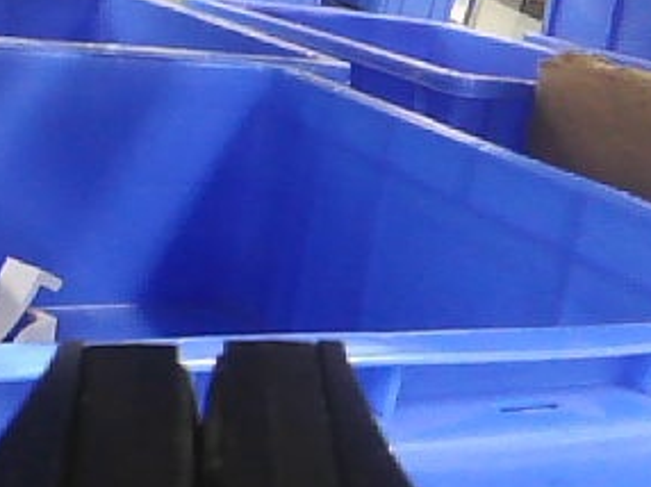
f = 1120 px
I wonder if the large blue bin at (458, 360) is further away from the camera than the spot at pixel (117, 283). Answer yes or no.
No.
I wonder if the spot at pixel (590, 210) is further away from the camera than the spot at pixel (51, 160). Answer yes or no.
No.
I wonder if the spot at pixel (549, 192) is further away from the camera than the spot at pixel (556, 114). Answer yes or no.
No.
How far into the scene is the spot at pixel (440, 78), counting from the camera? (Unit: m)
0.841 m.
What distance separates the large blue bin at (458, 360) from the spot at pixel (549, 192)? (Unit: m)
0.241 m.
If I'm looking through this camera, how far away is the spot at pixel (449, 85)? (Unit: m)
0.838 m.
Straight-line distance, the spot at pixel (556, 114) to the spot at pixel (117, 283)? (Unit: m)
0.329 m.
